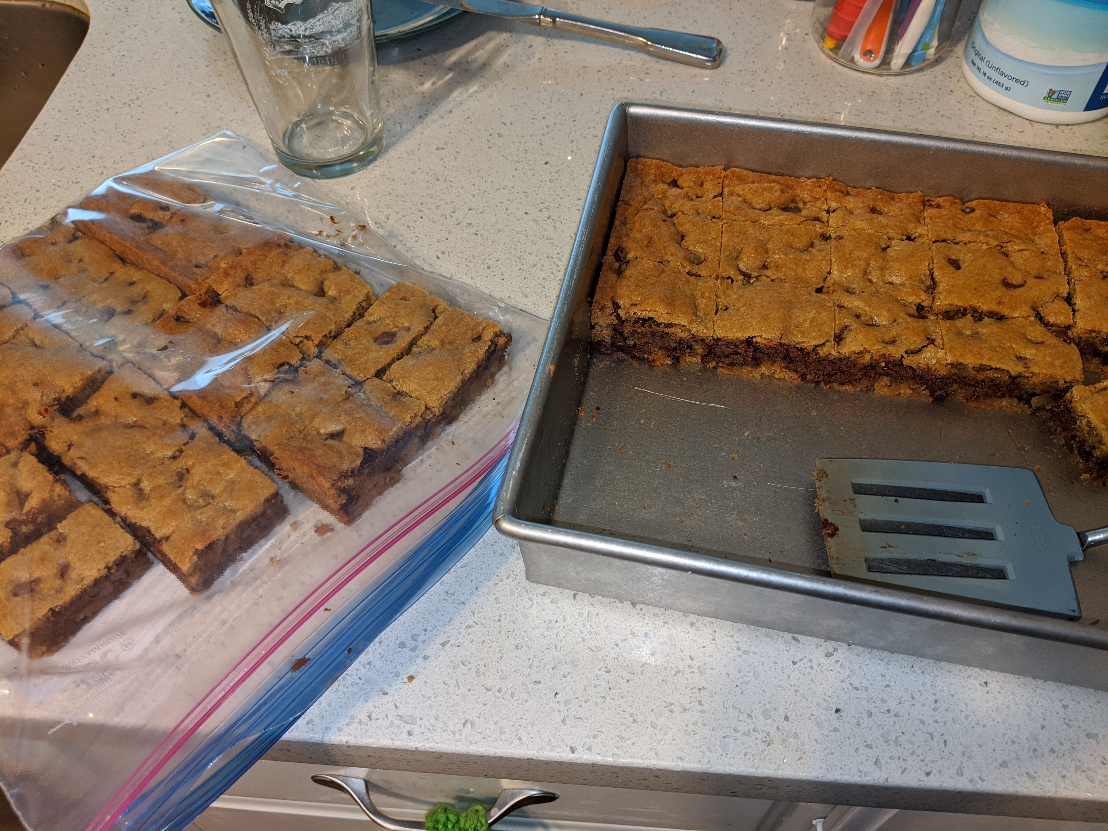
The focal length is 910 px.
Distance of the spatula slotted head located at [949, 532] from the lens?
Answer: About 13.4 in from the camera.
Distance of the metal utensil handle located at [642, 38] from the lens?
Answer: About 19.2 in from the camera.
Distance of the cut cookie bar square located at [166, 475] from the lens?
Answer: About 13.5 in from the camera.
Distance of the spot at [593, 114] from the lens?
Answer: About 18.8 in from the camera.
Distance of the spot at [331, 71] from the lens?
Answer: About 16.7 in from the camera.
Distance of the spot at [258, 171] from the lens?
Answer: About 17.0 in from the camera.
